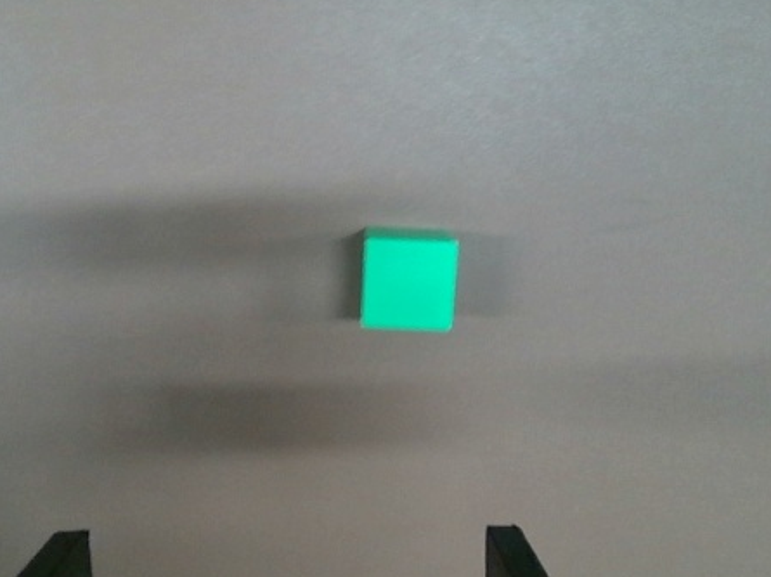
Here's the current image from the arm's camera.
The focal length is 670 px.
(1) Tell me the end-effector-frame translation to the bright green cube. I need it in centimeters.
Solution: right by 4.1, up by 4.9 and forward by 10.9
